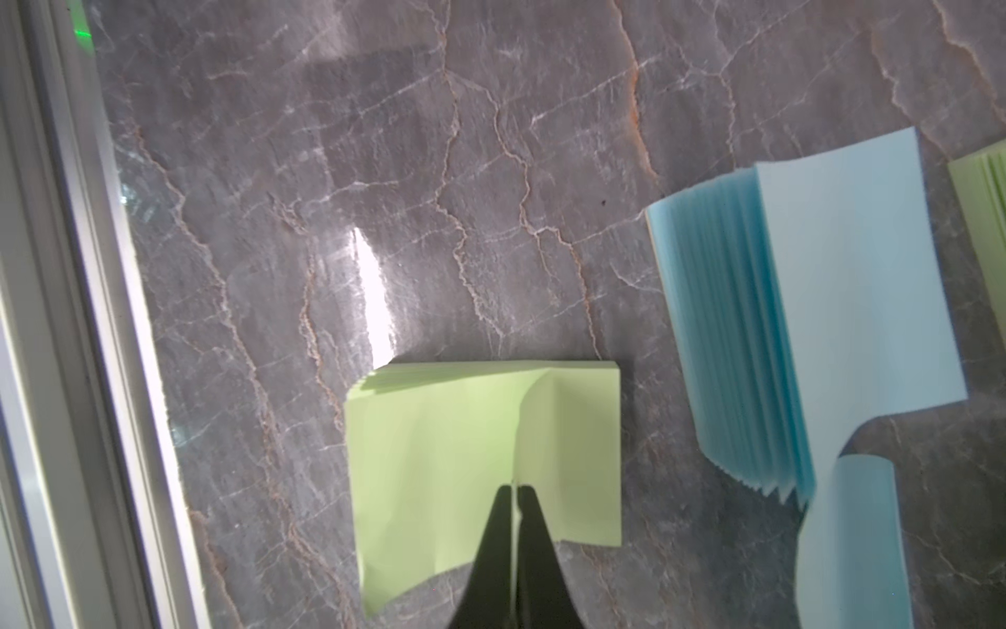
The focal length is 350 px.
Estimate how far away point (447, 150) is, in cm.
11.7
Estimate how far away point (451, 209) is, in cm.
11.8
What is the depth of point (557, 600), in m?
0.06
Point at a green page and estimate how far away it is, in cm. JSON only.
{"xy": [452, 429], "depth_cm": 11.3}
